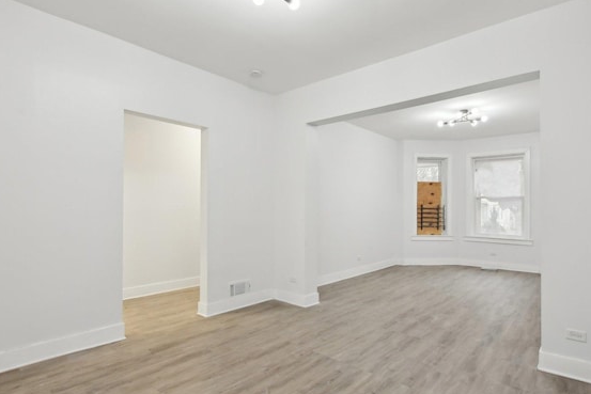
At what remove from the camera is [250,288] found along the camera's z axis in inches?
179

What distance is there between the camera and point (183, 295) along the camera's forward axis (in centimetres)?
515

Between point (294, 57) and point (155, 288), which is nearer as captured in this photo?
point (294, 57)

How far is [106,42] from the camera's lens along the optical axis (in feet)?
11.1

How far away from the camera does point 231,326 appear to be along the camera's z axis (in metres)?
3.73

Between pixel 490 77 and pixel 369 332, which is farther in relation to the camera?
pixel 369 332

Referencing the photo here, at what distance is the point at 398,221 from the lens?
24.9 ft

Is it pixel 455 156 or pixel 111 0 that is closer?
pixel 111 0

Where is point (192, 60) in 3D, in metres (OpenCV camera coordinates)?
(-1.15, -1.54, 3.87)

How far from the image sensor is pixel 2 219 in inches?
110

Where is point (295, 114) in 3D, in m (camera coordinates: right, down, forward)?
(0.01, -1.14, 4.69)

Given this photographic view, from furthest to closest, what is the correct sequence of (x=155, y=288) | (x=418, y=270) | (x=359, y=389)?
(x=418, y=270), (x=155, y=288), (x=359, y=389)

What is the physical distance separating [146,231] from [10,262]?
2.43 m

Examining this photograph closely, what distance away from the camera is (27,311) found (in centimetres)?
287

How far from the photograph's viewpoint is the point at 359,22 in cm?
299

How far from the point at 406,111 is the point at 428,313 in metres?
3.13

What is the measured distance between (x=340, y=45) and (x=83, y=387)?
363 centimetres

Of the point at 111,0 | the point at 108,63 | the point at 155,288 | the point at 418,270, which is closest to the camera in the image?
the point at 111,0

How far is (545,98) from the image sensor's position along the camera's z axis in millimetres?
2626

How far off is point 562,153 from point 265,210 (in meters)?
3.45

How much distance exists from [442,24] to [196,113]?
110 inches

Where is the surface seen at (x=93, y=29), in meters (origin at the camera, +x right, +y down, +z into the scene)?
(-1.89, -1.58, 3.28)

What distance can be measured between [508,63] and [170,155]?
4.75m
